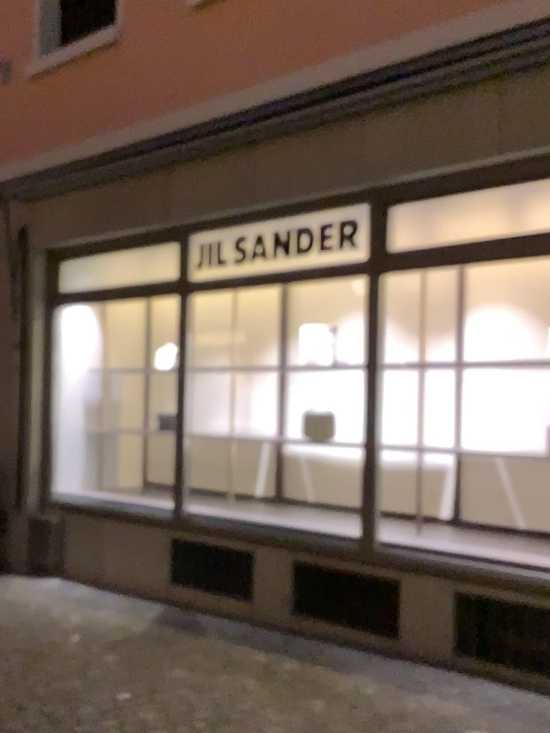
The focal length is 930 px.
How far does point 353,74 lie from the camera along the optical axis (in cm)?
484

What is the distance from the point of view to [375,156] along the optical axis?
487 cm

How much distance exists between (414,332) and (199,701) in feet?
7.28

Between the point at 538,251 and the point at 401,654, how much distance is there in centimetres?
210

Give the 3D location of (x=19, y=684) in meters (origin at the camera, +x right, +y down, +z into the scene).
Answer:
(-1.16, 1.44, 4.13)

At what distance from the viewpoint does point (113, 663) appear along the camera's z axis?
176 inches

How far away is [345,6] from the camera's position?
16.4 feet

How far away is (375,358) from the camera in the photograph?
501 cm

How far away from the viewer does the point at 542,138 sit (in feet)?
13.9

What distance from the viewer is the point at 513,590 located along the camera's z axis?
14.3 ft

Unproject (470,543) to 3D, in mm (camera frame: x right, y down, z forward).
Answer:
(1030, 934, 4928)

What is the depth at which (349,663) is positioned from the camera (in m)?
4.51

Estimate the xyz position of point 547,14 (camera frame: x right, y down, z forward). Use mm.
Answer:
(1180, -1527, 4119)

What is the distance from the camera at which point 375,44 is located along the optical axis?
4.86 m
